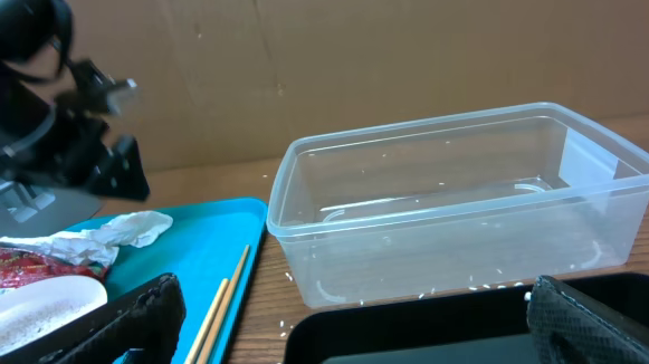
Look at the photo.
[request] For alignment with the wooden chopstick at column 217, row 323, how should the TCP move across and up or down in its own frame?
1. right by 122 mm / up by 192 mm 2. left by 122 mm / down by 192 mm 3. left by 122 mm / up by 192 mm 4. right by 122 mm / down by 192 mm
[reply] 2
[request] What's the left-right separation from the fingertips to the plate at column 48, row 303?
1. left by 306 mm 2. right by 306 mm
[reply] 1
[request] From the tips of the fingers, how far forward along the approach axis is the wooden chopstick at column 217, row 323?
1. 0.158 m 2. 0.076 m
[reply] 1
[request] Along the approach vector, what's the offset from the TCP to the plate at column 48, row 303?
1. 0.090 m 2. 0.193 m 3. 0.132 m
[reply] 2
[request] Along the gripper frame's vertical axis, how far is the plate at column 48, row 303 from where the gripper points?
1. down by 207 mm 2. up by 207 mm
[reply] 1
